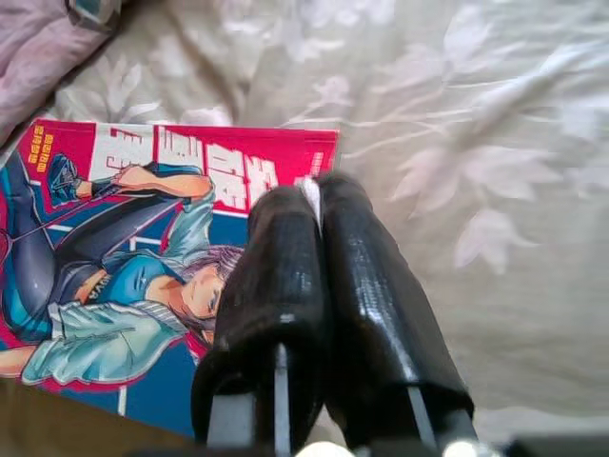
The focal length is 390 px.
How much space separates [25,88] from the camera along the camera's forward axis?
0.271 metres

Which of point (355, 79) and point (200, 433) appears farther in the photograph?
point (355, 79)

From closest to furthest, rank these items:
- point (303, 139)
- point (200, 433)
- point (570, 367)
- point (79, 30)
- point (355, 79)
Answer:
point (200, 433)
point (570, 367)
point (303, 139)
point (355, 79)
point (79, 30)

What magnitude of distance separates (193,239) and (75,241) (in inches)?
2.76

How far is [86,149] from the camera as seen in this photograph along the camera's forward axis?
23.4 centimetres

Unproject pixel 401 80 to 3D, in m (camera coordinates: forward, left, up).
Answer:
(0.223, -0.057, 0.086)

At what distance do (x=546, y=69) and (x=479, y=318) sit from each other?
0.145m

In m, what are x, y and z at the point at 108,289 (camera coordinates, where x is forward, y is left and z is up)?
(0.185, 0.096, -0.030)

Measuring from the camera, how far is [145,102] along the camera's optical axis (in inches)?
10.11

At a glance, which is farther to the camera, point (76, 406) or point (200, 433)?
point (76, 406)

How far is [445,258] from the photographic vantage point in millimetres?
170

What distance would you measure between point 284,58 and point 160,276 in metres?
0.156

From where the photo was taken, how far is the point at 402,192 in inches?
7.45

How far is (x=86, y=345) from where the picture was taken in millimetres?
174

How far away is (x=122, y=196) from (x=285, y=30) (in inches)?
6.02

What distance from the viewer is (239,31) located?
26.7cm

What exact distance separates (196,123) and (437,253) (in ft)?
0.526

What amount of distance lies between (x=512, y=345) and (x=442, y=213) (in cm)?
6.3

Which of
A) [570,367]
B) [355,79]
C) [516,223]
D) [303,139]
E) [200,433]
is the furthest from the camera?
[355,79]

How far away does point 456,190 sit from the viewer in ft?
0.602

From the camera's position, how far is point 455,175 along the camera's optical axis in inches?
7.37

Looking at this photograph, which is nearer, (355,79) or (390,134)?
(390,134)

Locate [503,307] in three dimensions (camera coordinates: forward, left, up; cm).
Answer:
(15.5, -8.1, -3.2)
